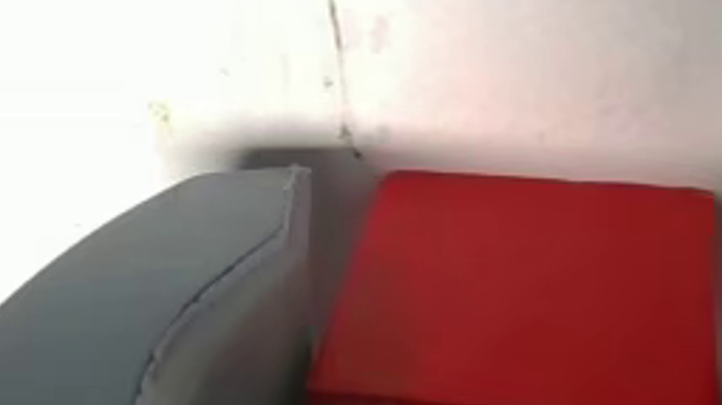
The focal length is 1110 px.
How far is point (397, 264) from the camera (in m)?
0.123
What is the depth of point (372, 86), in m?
0.131
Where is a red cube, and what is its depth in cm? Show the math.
Position in the image: (511, 395)
Endpoints: (309, 396), (717, 388)
Size in pixels = √((717 - 309)² + (396 - 388)²) = 408 px
True size ≈ 3.9 cm
Depth = focal length · true size / size in pixels = 1110 · 3.9 / 408 = 10.6 cm
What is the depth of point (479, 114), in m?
0.130
